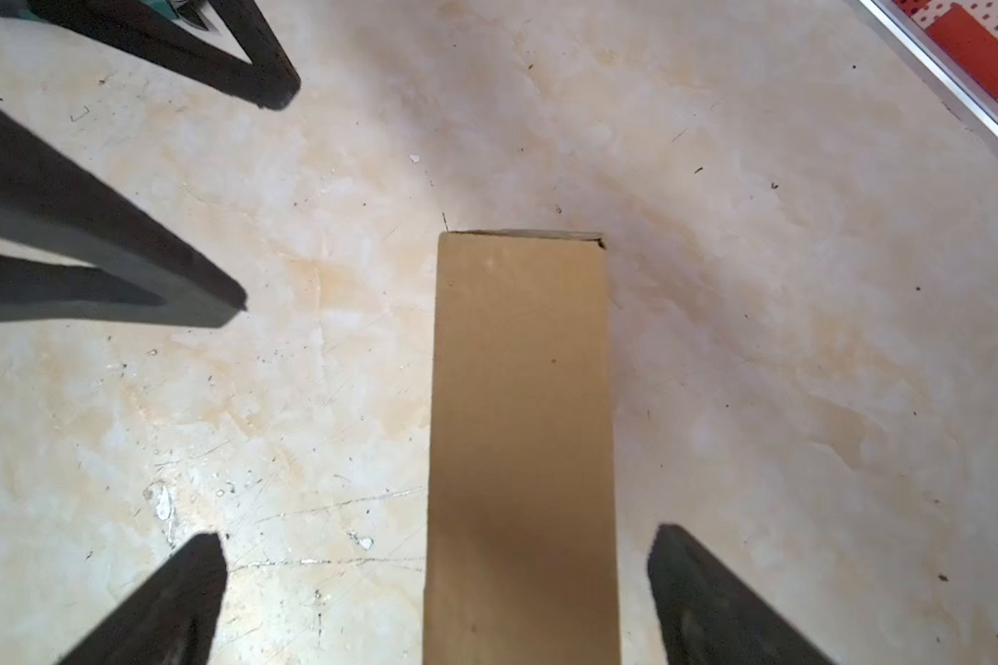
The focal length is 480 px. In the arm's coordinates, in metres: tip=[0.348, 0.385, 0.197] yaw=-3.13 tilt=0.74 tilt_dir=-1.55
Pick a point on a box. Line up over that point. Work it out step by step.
Box: at (518, 605)
Going straight down, the gripper lands at: (427, 534)
Gap right in the image ≈ 0.022 m
Gap up in the image ≈ -0.015 m
Image right, in the arm's axes = (cos(yaw), sin(yaw)) = (cos(-3.13), sin(-3.13)) = (-1.000, -0.012)
Image up, in the arm's axes = (-sin(yaw), cos(yaw)) = (0.012, -1.000)
Move = gap right × image right + gap up × image up = 0.022 × (-1.000, -0.012) + (-0.015) × (0.012, -1.000) = (-0.022, 0.015) m
Goal = tip + move = (0.348, 0.385) + (-0.022, 0.015) = (0.326, 0.400) m
Distance to move = √((-0.022)² + 0.015²) = 0.027 m
Lined up already (within 0.02 m)? 0.027 ≥ 0.02, so no
